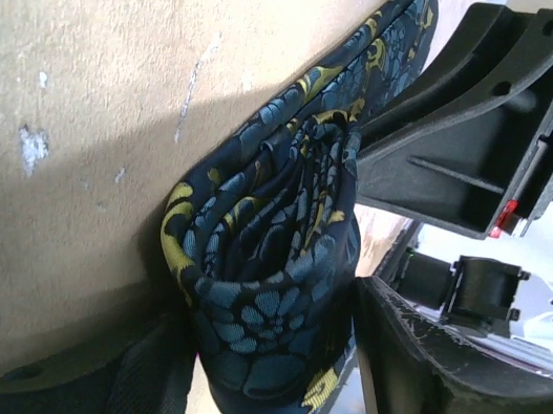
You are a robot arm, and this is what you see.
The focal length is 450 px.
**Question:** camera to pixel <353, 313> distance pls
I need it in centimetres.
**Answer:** 13.7 cm.

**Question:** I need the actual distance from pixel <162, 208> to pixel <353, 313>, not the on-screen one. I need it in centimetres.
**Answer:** 6.5 cm.

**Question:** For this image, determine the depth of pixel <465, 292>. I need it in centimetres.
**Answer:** 50.3 cm.

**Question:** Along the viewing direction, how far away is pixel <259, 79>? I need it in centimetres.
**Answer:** 14.4 cm.

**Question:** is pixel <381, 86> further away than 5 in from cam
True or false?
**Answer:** True.

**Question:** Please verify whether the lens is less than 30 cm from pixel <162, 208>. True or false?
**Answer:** True.

